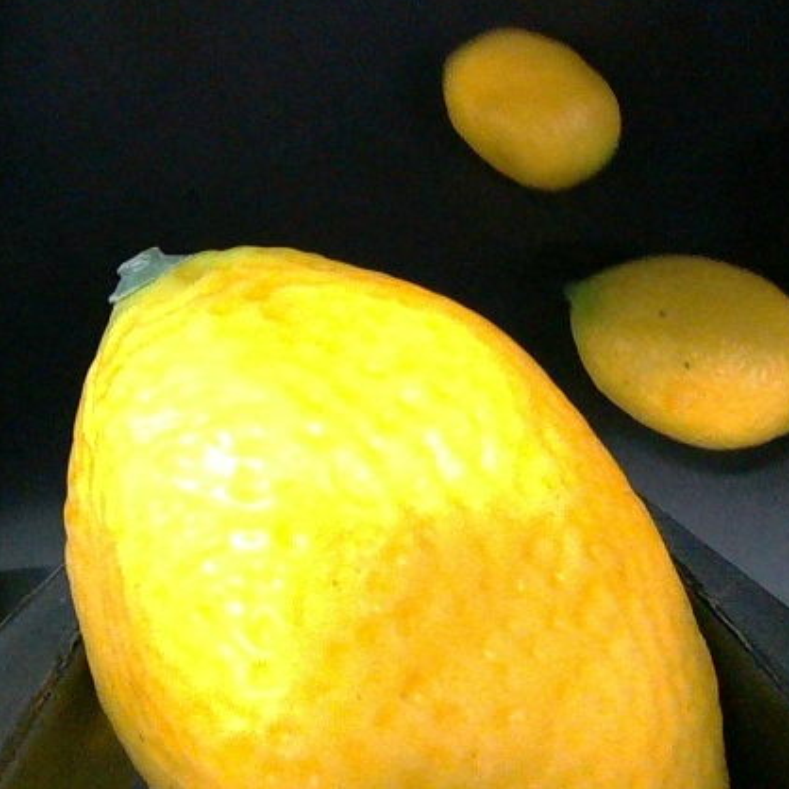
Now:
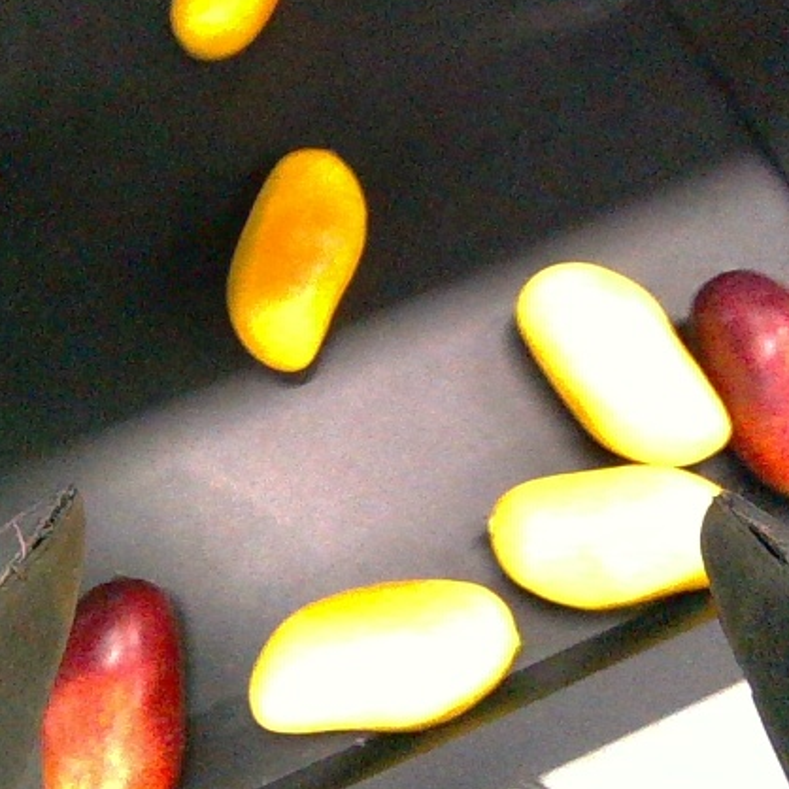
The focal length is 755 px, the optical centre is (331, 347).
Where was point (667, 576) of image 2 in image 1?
out of view
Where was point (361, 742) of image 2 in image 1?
out of view
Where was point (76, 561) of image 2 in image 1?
on the gripper
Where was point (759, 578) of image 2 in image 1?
on the gripper
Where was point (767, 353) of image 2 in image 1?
out of view
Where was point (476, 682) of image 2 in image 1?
out of view
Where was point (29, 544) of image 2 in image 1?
on the gripper
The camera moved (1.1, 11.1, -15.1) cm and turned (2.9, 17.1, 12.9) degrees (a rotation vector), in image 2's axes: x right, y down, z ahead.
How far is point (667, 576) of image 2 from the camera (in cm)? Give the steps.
Same point in image 1: out of view, so can't triangulate
Estimated depth ≈ 29.3 cm
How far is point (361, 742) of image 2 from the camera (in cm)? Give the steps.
Same point in image 1: out of view, so can't triangulate
Estimated depth ≈ 30.2 cm
